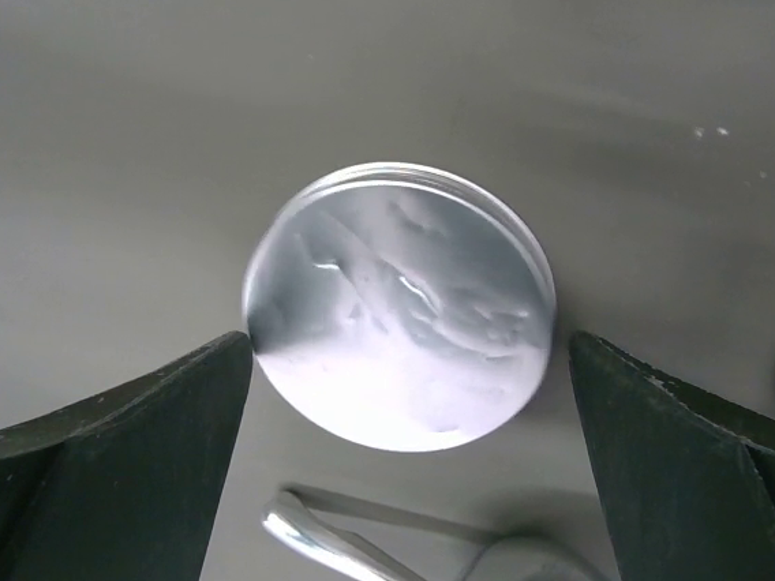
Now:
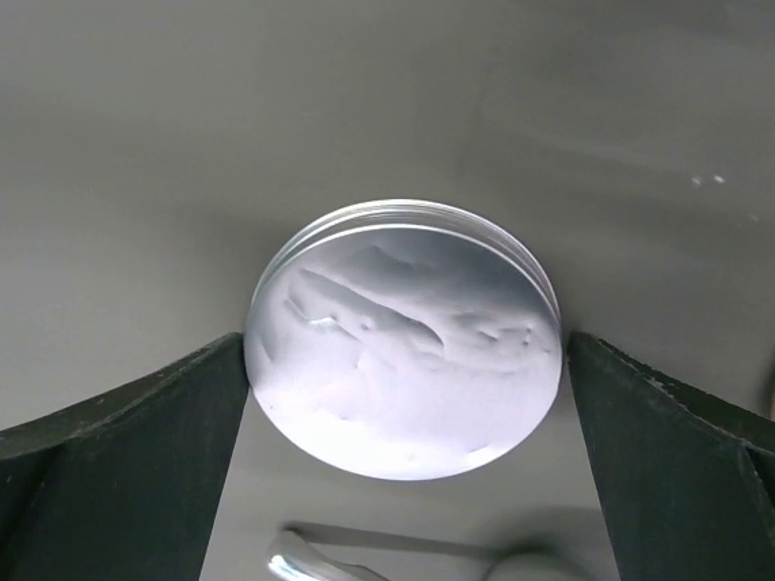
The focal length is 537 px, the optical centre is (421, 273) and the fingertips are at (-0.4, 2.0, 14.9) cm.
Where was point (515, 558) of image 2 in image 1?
[509, 541]
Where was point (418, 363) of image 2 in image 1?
[409, 330]
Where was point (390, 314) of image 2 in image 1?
[390, 273]
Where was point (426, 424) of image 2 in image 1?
[412, 396]
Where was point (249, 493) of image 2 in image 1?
[250, 449]
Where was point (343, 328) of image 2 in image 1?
[344, 277]
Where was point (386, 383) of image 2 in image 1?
[378, 345]
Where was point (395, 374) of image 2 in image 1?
[386, 336]
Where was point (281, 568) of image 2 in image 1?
[277, 527]
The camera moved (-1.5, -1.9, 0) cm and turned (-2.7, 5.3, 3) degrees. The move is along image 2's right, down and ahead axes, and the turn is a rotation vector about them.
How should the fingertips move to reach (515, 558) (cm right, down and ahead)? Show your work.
Same point in image 1: (509, 541)
Lens distortion: small
Corrected for the turn = (509, 541) rotated by (2.7, -5.3, -3) degrees = (470, 504)
Shift in y = 504 - 558 = -54 px
Pixels from centre = 504 - 273 = 231 px
Depth = (focal length × move down - pixels from centre × move ahead) / shift = (537 × (-1.9) - 231 × 0) / (-54) = (-1020.3 - 0) / (-54) = -1020.3 / (-54) = 18.9 cm
Right of the camera ≈ 3.3 cm
Down from the camera ≈ 10.2 cm
Offset = (right, down, depth) - fingertips = (3.3, 10.2, 18.9) - (-0.4, 2.0, 14.9) = (3.7, 8.2, 4.0) cm
Would closing now pinch that exact spot? no
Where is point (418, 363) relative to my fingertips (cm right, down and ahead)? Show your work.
Same point in image 1: (409, 330)
Lens distortion: small
Corrected for the turn = (409, 330) rotated by (2.7, -5.3, -3) degrees = (362, 307)
Shift in x = 362 - 418 = -56 px
Pixels from centre = 362 - 421 = -59 px
Depth = (focal length × move right - pixels from centre × move ahead) / shift = (537 × (-1.5) - (-59) × 0) / (-56) = (-805.5 - 0) / (-56) = -805.5 / (-56) = 14.4 cm
Right of the camera = (x - centre x) × depth / focal length = (418 - 421) × 14.4 / 537 = -0.1 cm
Down from the camera = (y - centre y) × depth / focal length = (363 - 273) × 14.4 / 537 = 2.4 cm
Offset = (right, down, depth) - fingertips = (-0.1, 2.4, 14.4) - (-0.4, 2.0, 14.9) = (0.3, 0.4, -0.5) cm
Would closing now pinch that exact spot? yes
